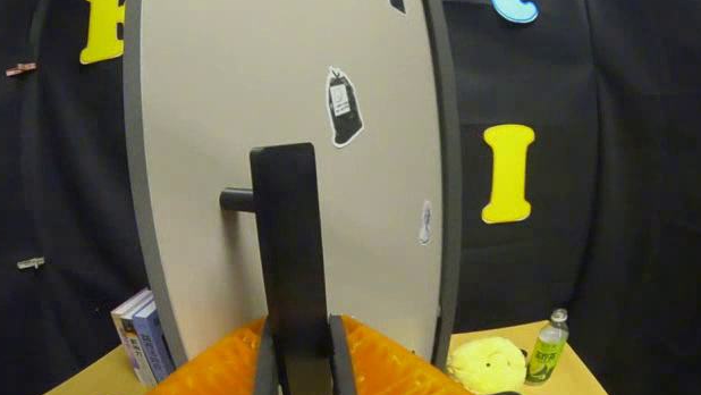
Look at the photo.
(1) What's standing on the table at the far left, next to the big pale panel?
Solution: Books
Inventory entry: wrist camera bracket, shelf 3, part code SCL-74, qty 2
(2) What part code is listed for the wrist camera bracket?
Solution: The part code listed is SCL-74.
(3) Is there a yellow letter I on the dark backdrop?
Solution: Yes, a yellow letter I is on the backdrop at the right.
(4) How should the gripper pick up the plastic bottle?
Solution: Upright, with a gentle side grip
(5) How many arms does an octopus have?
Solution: Eight
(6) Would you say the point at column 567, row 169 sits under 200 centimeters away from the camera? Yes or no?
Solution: Yes.
